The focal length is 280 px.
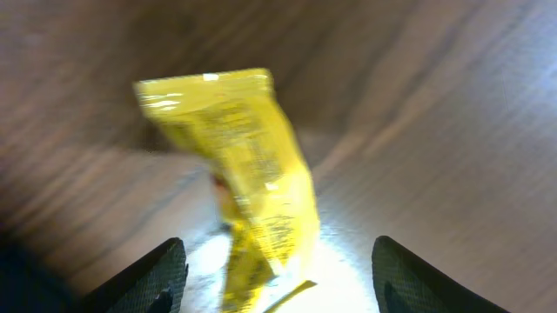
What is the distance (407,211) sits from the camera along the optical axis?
0.153 m

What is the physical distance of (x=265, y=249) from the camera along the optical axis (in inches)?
4.12

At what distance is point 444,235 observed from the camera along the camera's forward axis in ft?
0.522

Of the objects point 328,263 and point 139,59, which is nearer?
point 139,59

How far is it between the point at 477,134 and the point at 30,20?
0.214 metres

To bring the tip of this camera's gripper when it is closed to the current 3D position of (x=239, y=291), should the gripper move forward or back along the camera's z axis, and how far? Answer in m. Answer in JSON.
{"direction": "forward", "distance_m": 0.018}

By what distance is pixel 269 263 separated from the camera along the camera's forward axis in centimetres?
10.6

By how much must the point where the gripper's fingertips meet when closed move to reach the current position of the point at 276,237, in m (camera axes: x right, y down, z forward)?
(0.000, -0.004, 0.012)

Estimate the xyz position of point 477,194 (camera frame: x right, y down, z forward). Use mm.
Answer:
(113, 22, 156)

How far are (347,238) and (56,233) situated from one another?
14.6 cm

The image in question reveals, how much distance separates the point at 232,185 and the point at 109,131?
0.229ft

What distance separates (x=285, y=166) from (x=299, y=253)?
3.7 centimetres

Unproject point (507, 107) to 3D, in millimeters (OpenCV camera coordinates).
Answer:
(122, -25, 147)

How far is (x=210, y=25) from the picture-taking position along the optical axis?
0.122 metres

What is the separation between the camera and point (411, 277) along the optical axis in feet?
0.220

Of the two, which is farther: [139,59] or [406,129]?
[406,129]

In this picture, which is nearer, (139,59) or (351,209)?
(139,59)

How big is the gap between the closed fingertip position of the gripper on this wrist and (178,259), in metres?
0.032

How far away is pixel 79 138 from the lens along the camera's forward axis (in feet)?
0.414

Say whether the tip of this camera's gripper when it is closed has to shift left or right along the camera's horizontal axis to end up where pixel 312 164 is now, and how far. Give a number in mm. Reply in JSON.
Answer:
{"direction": "right", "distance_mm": 18}

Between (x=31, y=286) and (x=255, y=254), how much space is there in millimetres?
117

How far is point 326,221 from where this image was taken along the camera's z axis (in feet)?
0.488

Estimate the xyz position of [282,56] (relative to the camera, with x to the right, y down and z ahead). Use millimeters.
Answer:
(3, -45, 128)

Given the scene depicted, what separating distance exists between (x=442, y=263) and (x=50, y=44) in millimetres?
226

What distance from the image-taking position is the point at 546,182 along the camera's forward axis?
16.0 centimetres
